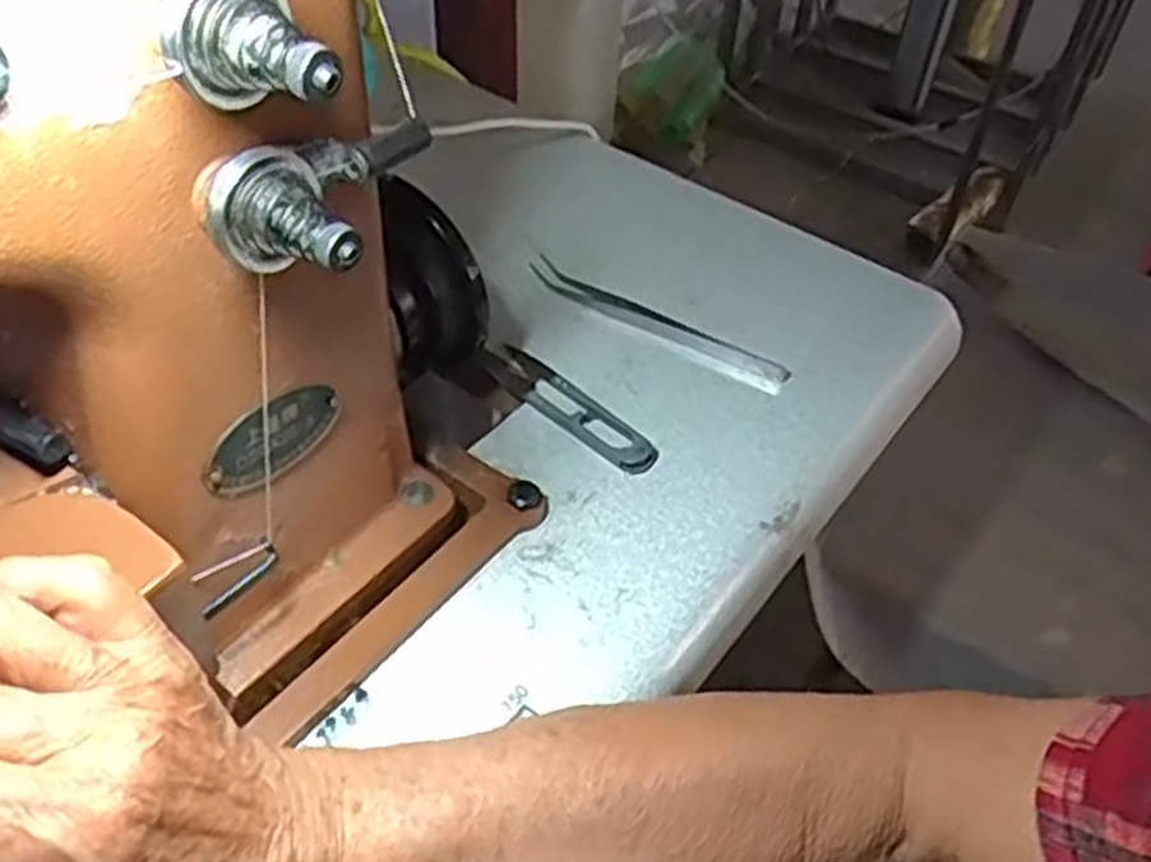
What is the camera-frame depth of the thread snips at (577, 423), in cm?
47.7
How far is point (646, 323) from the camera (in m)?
0.516
